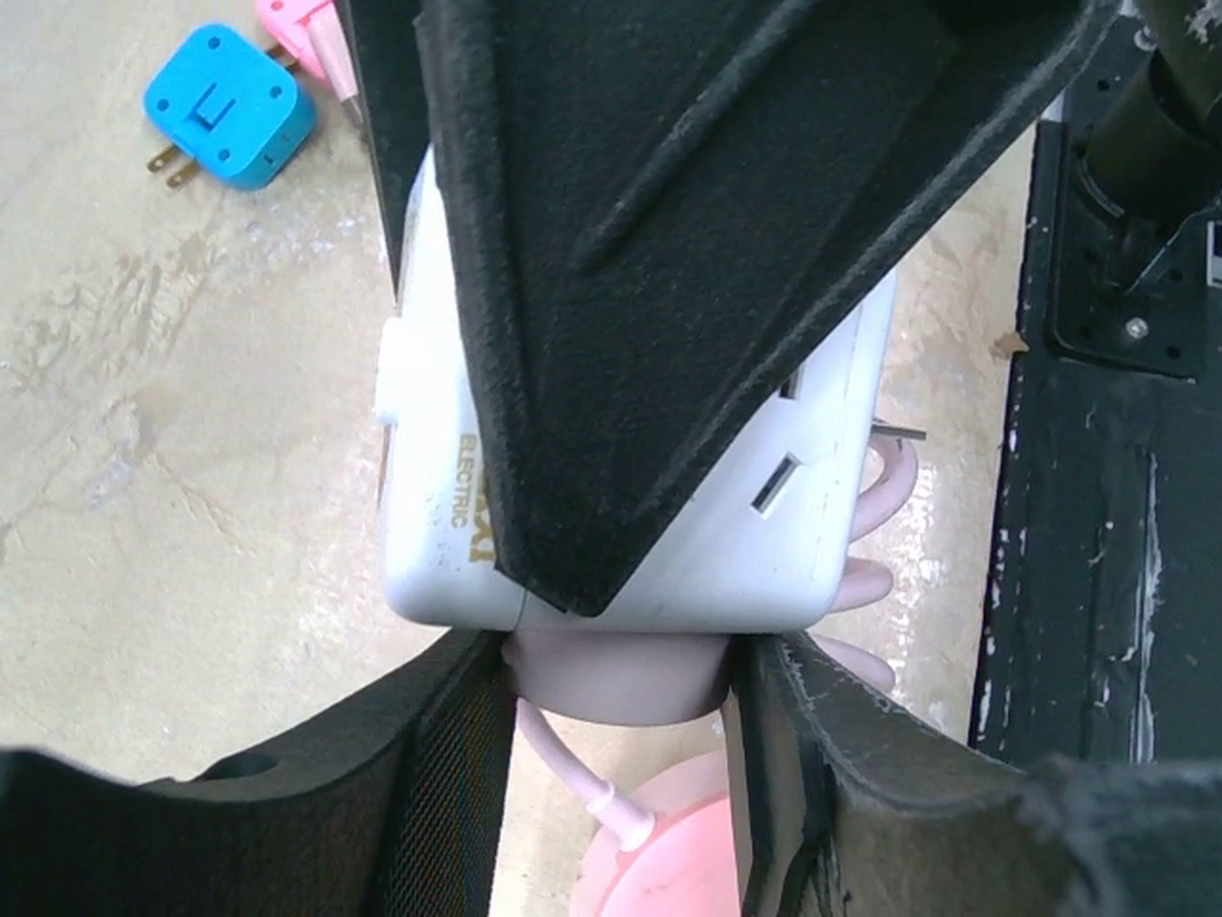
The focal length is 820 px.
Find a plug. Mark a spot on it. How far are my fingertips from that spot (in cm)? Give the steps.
Where the fingertips would meet: at (634, 600), depth ≈ 14.8 cm
Plug: at (230, 106), depth ≈ 35.9 cm
Ahead = object depth - fingertip depth = 35.9 - 14.8 = 21.1 cm
Right of the fingertips ≈ -19.1 cm
Down from the fingertips ≈ -18.3 cm
Distance = √(ahead² + right² + down²) = √(21.1² + (-19.1)² + (-18.3)²) = 33.8 cm
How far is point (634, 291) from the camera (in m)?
0.08
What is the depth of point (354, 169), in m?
0.38
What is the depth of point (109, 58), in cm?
38.7
